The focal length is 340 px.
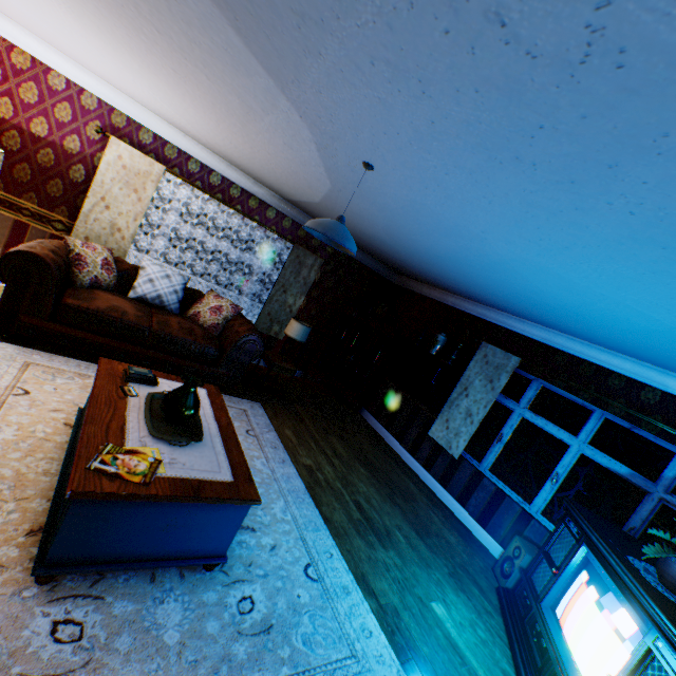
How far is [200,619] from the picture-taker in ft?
6.91

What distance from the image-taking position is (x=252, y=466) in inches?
150

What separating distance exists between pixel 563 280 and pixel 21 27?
21.8 feet

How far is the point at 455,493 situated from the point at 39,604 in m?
5.15

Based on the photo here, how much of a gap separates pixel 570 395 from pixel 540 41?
4863 mm

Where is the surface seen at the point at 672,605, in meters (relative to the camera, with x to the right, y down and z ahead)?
(2.31, 1.85, 2.34)

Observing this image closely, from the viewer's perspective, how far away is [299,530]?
3240 millimetres

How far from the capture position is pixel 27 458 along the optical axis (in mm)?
2531

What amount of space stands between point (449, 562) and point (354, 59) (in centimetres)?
486

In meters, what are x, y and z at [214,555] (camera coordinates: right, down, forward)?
(-0.86, 1.52, 2.37)

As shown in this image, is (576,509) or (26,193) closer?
(576,509)

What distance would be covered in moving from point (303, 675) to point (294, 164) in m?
4.31

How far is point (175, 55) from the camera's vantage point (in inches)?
101

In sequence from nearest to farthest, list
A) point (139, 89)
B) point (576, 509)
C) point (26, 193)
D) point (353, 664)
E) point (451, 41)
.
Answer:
point (451, 41) → point (353, 664) → point (576, 509) → point (139, 89) → point (26, 193)

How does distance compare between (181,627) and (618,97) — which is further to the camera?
(181,627)

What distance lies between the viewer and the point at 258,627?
223cm

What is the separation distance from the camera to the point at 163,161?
5.23 m

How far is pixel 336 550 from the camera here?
10.6ft

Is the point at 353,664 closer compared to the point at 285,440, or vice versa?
the point at 353,664

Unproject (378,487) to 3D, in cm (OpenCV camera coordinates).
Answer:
(59, 217, 490)

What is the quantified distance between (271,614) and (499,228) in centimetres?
322

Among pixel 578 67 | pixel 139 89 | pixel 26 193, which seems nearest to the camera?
pixel 578 67

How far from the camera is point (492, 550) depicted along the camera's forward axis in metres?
4.77
